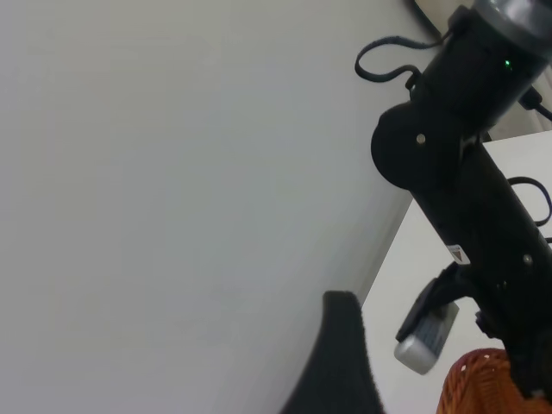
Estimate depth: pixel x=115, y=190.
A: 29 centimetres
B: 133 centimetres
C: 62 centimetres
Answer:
C
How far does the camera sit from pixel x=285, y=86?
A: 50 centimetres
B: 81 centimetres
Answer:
B
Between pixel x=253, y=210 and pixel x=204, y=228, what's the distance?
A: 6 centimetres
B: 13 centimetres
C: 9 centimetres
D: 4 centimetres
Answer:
C
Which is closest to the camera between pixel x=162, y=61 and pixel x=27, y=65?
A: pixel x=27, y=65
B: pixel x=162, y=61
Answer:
A
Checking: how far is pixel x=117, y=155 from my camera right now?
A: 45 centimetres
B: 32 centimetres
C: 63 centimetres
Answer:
C
